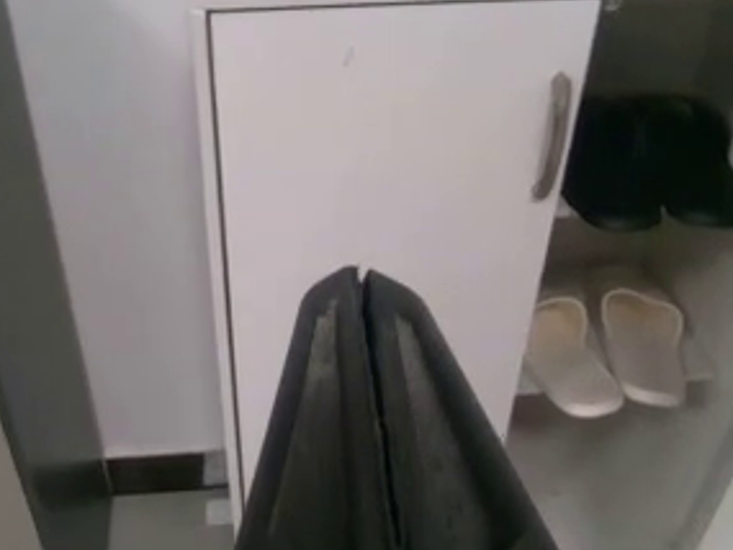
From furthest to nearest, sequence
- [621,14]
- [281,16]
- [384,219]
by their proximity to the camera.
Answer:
[621,14], [384,219], [281,16]

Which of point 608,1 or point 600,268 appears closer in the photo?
point 608,1

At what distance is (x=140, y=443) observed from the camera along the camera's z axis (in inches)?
43.83

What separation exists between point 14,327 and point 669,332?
0.64m

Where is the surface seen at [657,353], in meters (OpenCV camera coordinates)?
(0.287, 0.079, 0.881)

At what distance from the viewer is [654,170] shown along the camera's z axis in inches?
29.54

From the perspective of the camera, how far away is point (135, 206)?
904mm

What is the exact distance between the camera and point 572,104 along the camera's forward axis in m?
0.59

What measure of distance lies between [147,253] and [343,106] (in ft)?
1.47

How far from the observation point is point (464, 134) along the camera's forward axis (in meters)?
0.59

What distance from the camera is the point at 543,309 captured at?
2.944 feet

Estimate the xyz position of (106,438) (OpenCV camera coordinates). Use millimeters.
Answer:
(-346, 215, 1097)

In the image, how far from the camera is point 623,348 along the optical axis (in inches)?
34.74

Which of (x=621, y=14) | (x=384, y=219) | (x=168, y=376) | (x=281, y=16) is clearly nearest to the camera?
(x=281, y=16)

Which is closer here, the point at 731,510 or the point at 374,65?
the point at 374,65

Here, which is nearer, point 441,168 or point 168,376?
point 441,168

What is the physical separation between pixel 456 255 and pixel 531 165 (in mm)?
86

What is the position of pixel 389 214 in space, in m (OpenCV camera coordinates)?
(0.014, -0.043, 0.622)

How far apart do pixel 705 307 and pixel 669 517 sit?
0.25 metres

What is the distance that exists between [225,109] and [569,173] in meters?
0.33

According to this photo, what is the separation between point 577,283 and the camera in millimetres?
962

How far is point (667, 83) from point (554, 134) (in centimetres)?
35.8

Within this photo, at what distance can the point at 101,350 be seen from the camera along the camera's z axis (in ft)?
3.31
